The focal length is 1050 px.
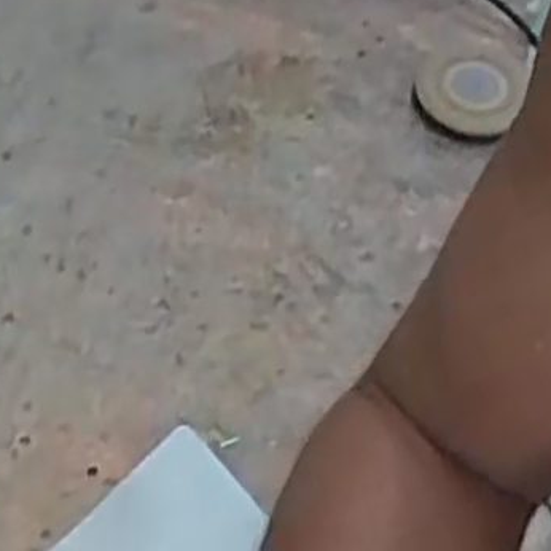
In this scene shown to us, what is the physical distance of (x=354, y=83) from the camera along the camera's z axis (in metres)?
0.88

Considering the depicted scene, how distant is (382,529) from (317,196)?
19.66 inches

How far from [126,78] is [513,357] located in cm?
60.4

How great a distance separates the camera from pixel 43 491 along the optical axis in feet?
2.29

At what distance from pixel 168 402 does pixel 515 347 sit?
0.45m

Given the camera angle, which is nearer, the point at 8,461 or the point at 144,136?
the point at 8,461

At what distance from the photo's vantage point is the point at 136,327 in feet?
2.49

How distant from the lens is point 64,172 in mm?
817

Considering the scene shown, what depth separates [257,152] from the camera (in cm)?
84.4

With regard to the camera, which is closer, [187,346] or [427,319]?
[427,319]

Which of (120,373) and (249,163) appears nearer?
(120,373)

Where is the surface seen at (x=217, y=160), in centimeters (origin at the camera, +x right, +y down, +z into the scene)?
(-4.7, -9.3, 83.7)

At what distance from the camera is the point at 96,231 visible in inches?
31.28

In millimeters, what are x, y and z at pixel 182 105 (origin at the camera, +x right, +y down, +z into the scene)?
(-77, -139, 853)

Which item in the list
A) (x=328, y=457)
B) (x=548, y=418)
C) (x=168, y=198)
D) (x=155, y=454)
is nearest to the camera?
(x=548, y=418)

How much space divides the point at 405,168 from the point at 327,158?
0.06 m

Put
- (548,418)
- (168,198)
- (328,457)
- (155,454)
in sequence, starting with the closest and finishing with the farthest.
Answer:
(548,418)
(328,457)
(155,454)
(168,198)

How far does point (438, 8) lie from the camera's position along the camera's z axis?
93.7cm

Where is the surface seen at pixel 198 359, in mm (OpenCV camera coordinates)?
(-55, 59, 750)

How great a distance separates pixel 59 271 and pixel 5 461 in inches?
5.85

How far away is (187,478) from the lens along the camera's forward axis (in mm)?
693

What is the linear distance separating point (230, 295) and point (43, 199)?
16.3 cm

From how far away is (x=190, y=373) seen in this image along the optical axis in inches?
29.25
